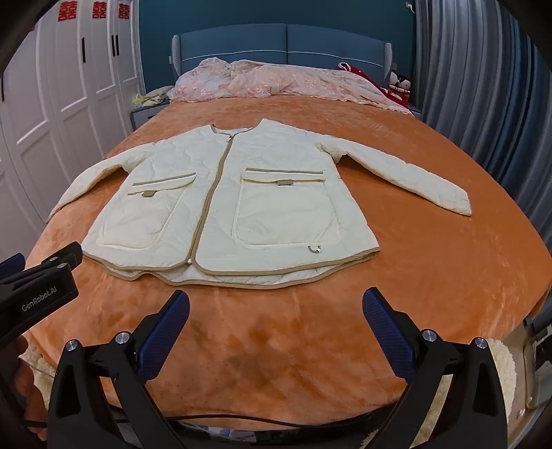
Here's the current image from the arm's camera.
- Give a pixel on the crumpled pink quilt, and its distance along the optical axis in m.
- (276, 81), 1.14 m
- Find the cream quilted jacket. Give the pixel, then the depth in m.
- (235, 203), 0.35 m
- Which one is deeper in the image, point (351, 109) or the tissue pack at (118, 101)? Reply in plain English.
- There isn't a tissue pack in this view.
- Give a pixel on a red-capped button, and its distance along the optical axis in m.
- I can't find the red-capped button in this picture.
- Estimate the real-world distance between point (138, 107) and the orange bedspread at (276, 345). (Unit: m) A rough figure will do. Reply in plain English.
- The vector from point (138, 107) to the orange bedspread at (276, 345) has a length of 2.14 m.
